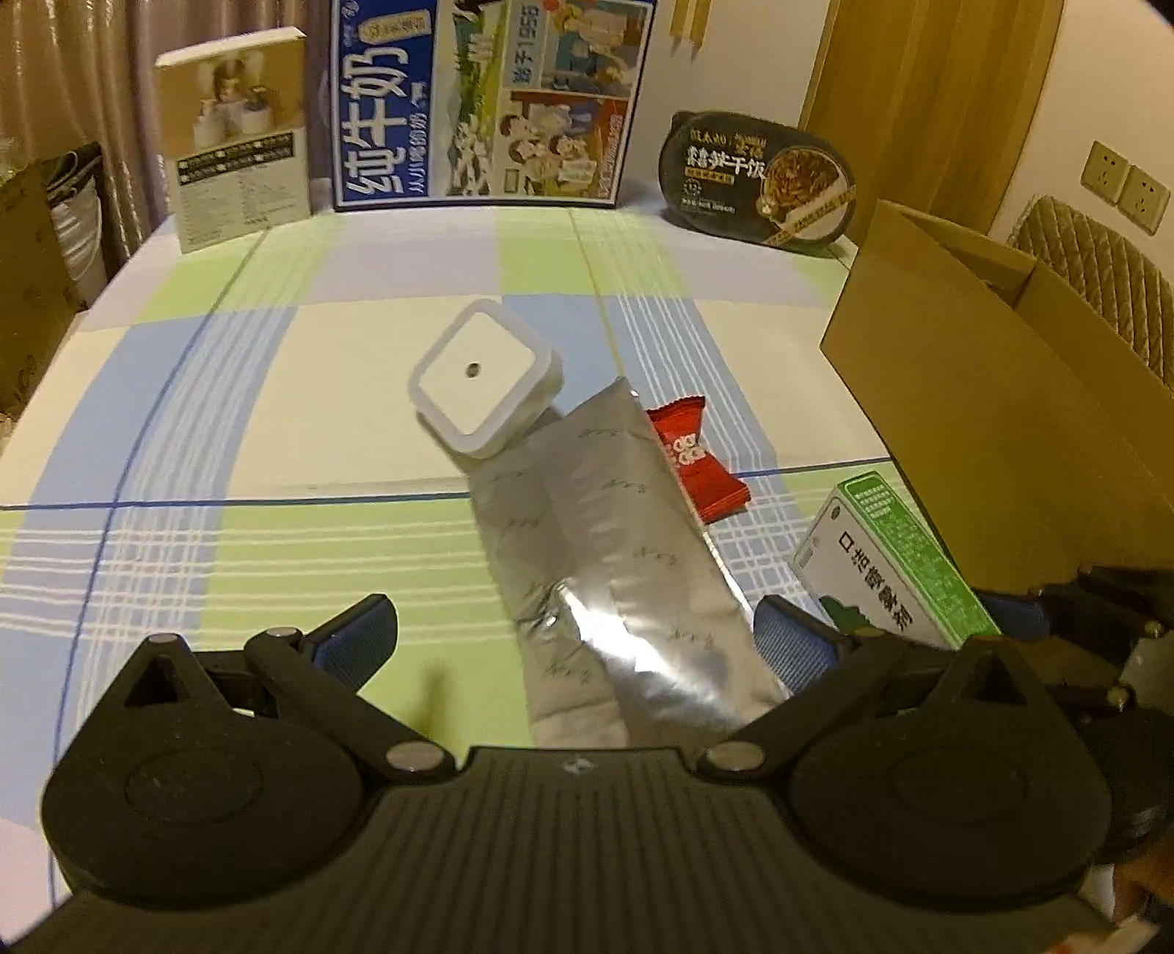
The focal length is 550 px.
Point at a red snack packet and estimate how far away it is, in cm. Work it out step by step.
Position in the image: (715, 492)
Edge pixels: (674, 401), (728, 513)
Size in pixels = √((728 - 674)² + (513 - 401)²) = 124 px
Actual size ≈ 6.1 cm
Depth = focal length × actual size / size in pixels = 550 × 6.1 / 124 = 27.1 cm
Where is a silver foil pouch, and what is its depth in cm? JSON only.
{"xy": [629, 617], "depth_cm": 16.5}
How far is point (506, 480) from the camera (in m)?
0.218
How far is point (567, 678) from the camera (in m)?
0.161
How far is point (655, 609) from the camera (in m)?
0.167
